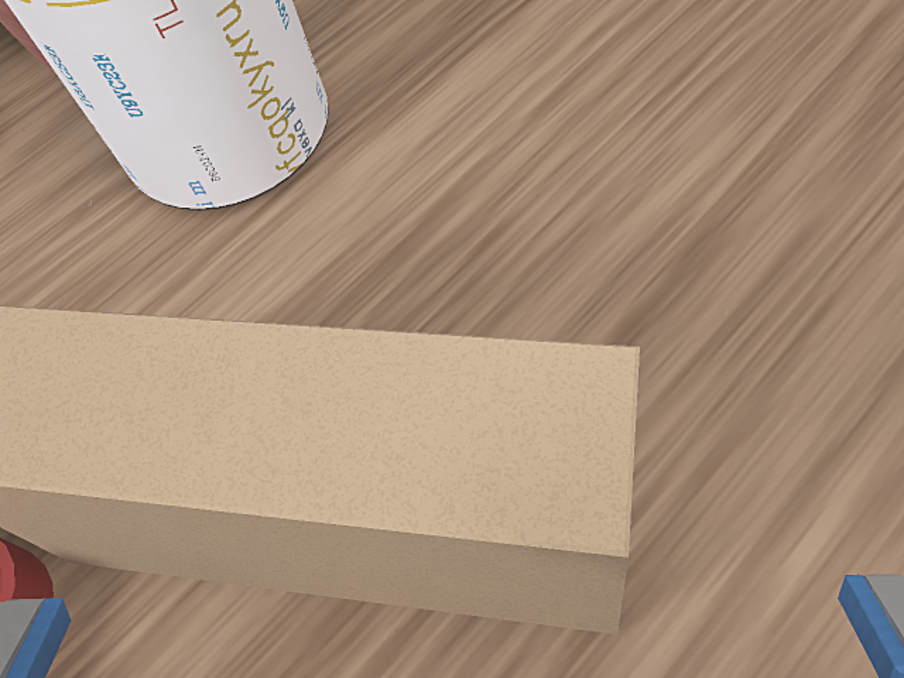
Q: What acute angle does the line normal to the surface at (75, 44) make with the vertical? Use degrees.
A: 90
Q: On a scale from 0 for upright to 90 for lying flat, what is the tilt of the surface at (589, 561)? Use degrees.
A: 0
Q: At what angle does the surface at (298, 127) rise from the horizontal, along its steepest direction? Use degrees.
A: 90
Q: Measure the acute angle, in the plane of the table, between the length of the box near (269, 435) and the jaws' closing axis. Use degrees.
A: 10
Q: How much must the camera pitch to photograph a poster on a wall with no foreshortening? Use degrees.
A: 59
